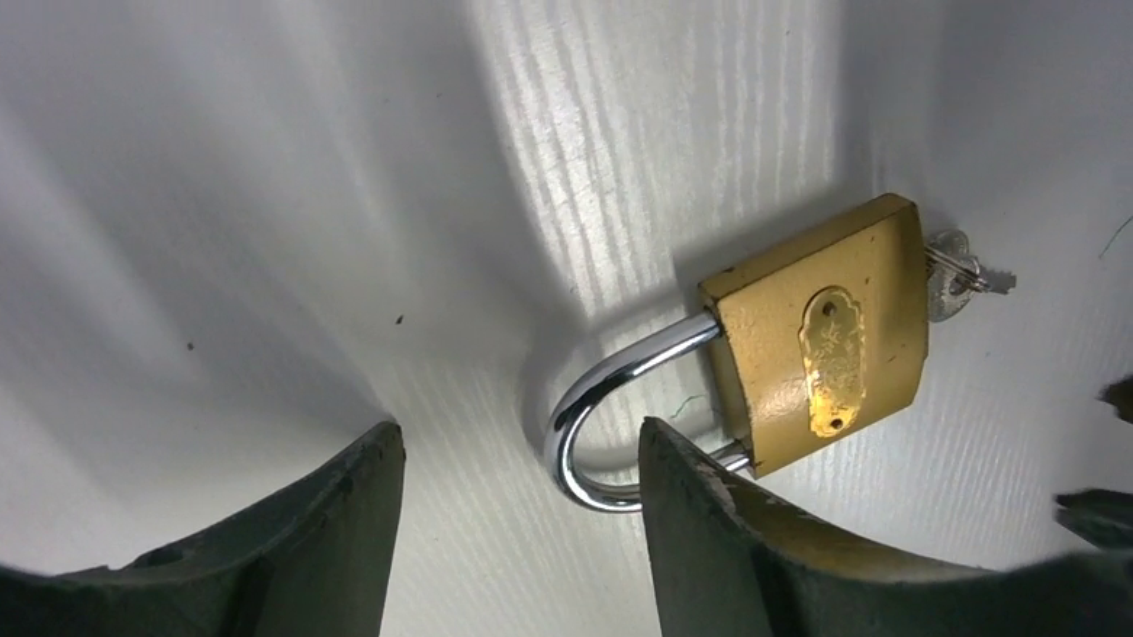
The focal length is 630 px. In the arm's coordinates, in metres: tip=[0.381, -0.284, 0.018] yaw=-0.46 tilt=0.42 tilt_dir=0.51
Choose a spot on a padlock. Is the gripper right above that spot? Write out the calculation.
Padlock: at (810, 327)
Going straight down, the gripper lands at: (512, 411)
Error right in the image ≈ 0.066 m
Error up in the image ≈ 0.024 m
Image right, in the arm's axes = (cos(yaw), sin(yaw)) = (cos(-0.46), sin(-0.46)) = (0.896, -0.444)
Image up, in the arm's axes = (-sin(yaw), cos(yaw)) = (0.444, 0.896)
Move = error right × image right + error up × image up = 0.066 × (0.896, -0.444) + 0.024 × (0.444, 0.896) = (0.070, -0.008) m
Target = tip + move = (0.381, -0.284) + (0.070, -0.008) = (0.451, -0.292) m
Distance to move = √(0.070² + (-0.008)²) = 0.070 m
Lined up (within 0.02 m)? 0.070 ≥ 0.02, so no
